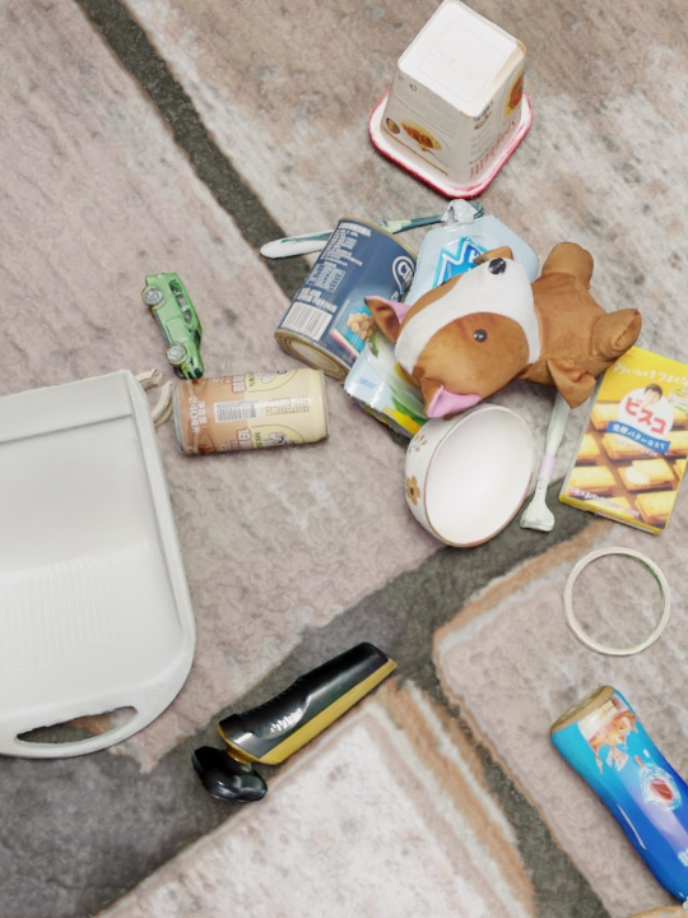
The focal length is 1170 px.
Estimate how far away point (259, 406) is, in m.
0.88
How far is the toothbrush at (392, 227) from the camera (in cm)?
97.2
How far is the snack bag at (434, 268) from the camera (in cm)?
93.5
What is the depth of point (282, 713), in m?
0.85
